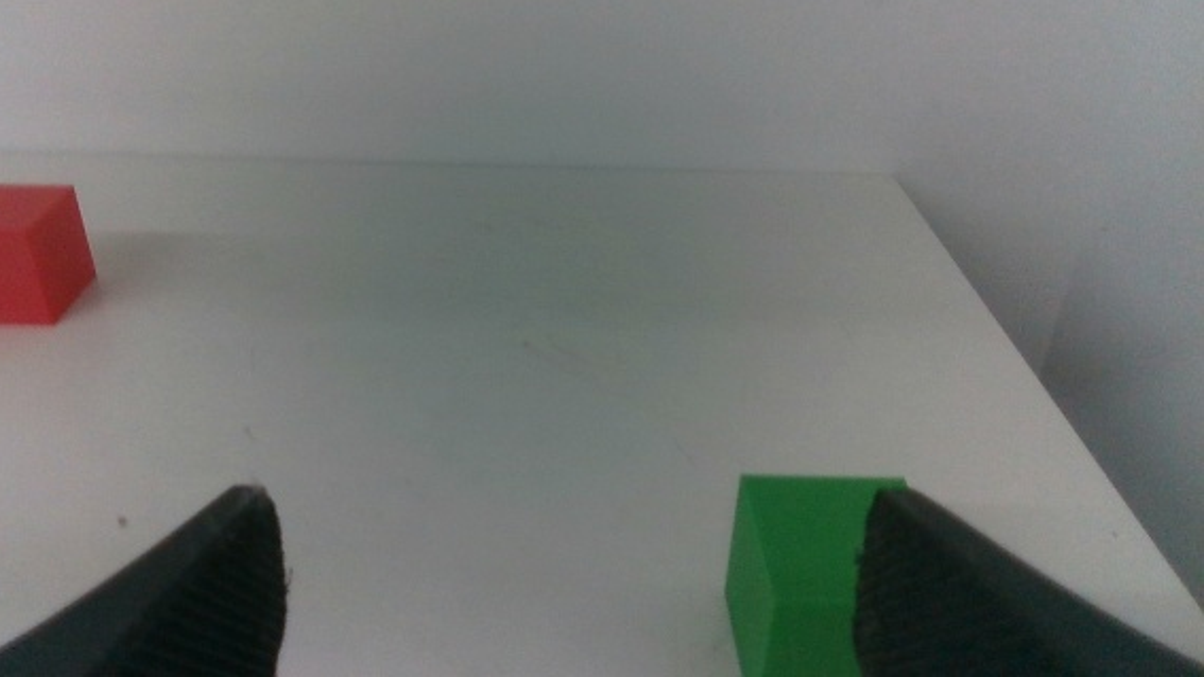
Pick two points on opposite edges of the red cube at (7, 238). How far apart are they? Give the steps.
Real span ≈ 6.8 cm
Edges: (7, 185), (7, 325)
Span in pixels = 325 - 185 = 140 px
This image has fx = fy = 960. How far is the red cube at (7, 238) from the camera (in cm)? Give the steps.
Depth = focal length * real span / span in pixels = 960 * 6.8 / 140 = 46.6 cm
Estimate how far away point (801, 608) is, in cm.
24.3
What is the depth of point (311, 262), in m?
0.522
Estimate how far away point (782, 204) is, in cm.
59.1
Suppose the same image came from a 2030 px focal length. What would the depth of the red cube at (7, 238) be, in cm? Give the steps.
Depth = focal length * real span / span in pixels = 2030 * 6.8 / 140 = 98.6 cm
